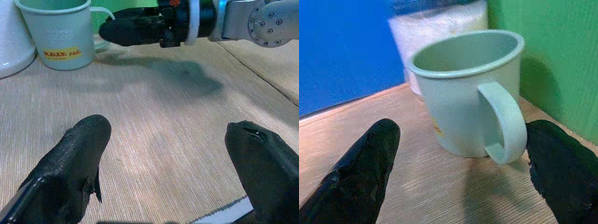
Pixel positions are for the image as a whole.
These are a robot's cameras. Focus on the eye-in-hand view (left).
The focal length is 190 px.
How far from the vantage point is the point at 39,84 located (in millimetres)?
237

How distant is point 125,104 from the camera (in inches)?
8.95

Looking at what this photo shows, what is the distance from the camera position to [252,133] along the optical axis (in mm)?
82

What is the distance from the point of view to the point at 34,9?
0.212 metres

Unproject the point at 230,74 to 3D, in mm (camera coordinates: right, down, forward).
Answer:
(121, -58, 291)

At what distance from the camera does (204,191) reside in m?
0.165

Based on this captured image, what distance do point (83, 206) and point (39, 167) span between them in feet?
0.077

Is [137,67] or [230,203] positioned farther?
[137,67]

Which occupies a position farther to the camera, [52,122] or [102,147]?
[52,122]

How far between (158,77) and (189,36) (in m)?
0.072

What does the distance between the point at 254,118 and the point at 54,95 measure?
0.798 feet

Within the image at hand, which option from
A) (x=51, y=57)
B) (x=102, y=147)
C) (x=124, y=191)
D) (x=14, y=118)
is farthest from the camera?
(x=51, y=57)

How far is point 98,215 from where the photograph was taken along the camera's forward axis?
0.476ft

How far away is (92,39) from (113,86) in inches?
3.06

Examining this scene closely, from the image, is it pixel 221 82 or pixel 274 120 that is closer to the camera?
pixel 274 120

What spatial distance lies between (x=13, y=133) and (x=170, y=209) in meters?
0.166

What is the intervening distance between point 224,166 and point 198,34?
152 millimetres

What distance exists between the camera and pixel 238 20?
21.2 cm

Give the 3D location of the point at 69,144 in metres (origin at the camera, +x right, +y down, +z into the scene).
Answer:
(-0.030, 0.012, 0.069)

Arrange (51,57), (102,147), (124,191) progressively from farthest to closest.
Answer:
(51,57)
(124,191)
(102,147)

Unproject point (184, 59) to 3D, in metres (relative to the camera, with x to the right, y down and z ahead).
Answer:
(0.052, -0.083, 0.305)

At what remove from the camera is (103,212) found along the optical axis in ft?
0.482

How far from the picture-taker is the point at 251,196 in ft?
0.258
